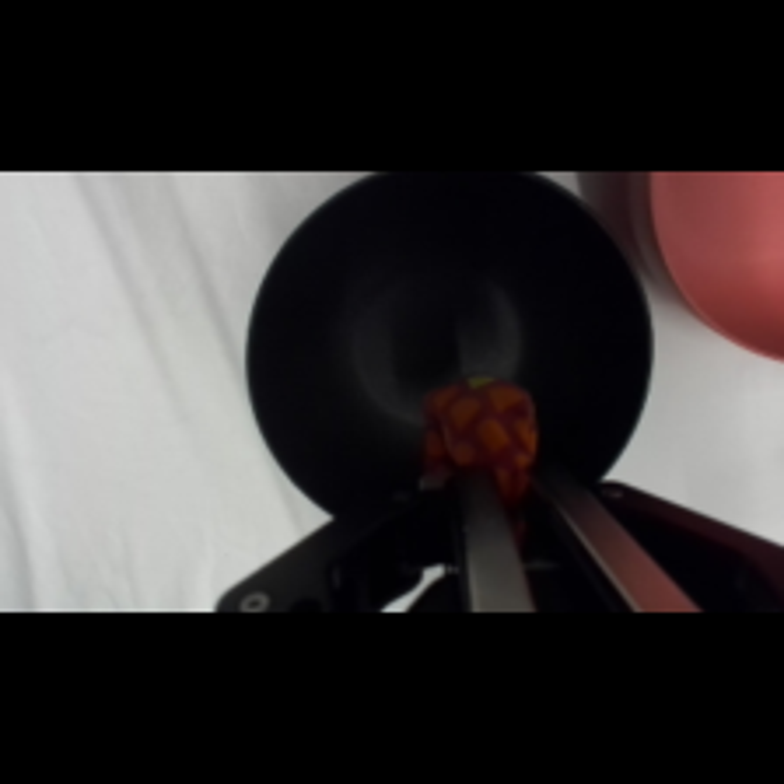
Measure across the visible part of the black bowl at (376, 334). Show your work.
True size: about 16.8 cm
Opposite edges: (245, 359), (645, 308)
Apparent size = sqrt((645 - 245)^2 + (359 - 308)^2) = 403 px
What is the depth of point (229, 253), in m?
0.232
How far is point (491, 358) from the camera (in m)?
0.241
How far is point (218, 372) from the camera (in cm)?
25.2
